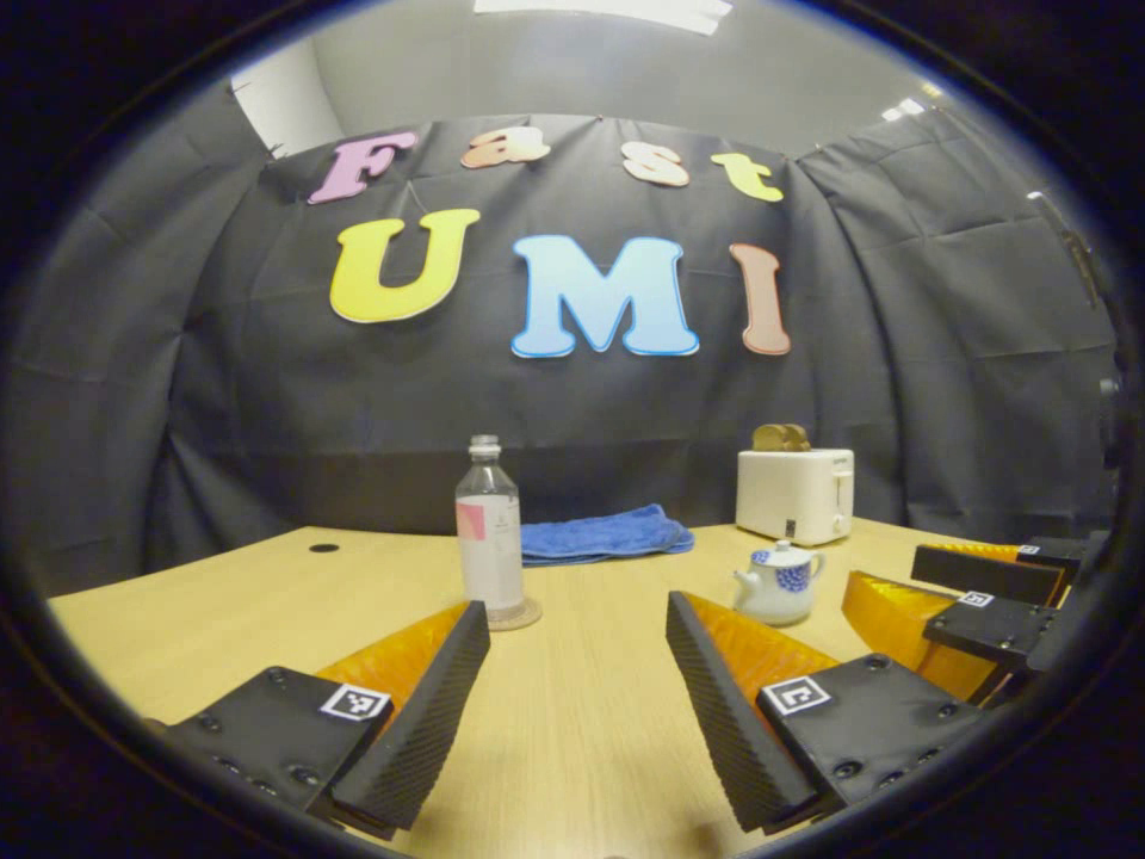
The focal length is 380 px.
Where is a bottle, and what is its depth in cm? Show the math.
Position in the image: (488, 490)
Opposite edges: (456, 530), (518, 527)
Size in pixels = √((518 - 456)² + (530 - 527)²) = 62 px
True size ≈ 6.1 cm
Depth = focal length × true size / size in pixels = 380 × 6.1 / 62 = 37.4 cm
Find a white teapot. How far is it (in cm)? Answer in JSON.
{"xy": [774, 598], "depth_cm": 28.1}
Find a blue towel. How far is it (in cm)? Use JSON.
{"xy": [583, 541], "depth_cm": 57.6}
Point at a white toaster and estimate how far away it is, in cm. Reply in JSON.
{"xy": [790, 481], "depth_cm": 53.6}
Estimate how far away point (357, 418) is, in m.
0.692
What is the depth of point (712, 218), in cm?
75.6
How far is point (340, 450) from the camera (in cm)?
68.9
